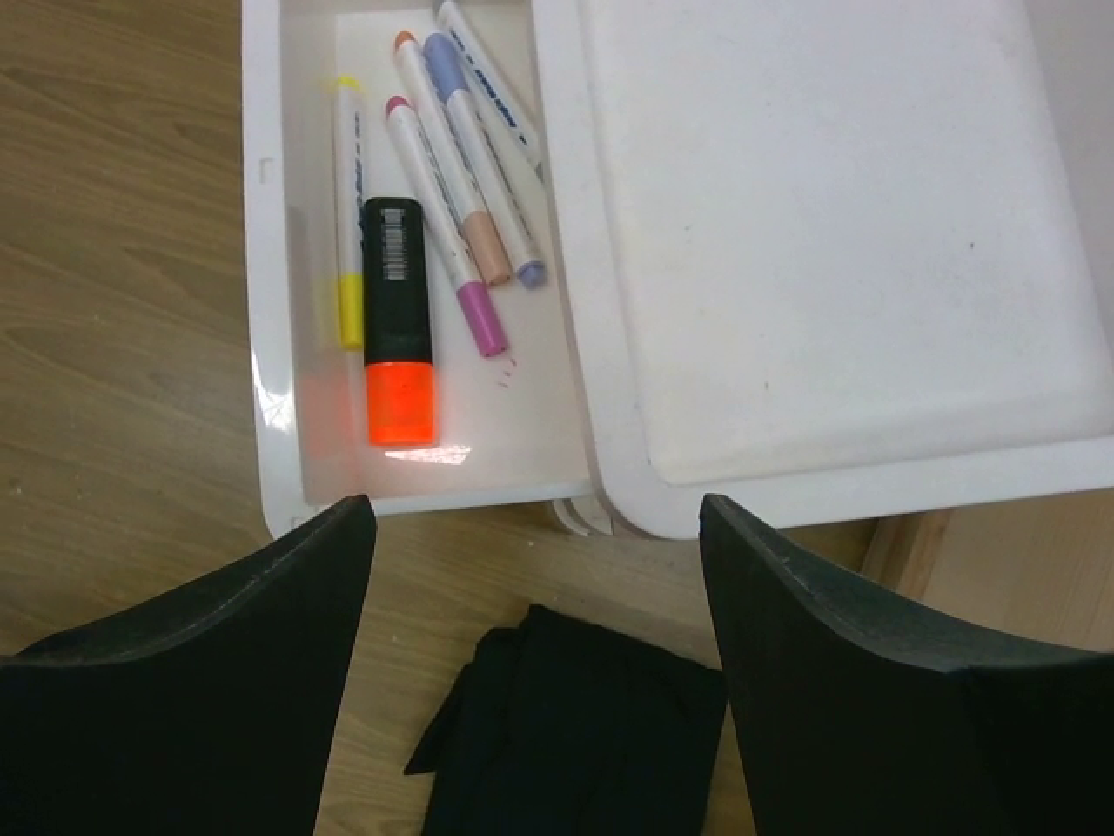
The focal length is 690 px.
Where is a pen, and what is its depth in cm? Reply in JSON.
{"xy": [439, 51], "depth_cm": 29.8}
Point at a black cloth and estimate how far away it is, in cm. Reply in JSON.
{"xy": [575, 727], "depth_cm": 37.0}
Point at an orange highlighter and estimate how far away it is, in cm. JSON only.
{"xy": [395, 291], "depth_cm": 27.9}
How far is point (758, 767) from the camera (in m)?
0.107
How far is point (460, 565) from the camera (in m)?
0.436
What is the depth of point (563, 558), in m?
0.441
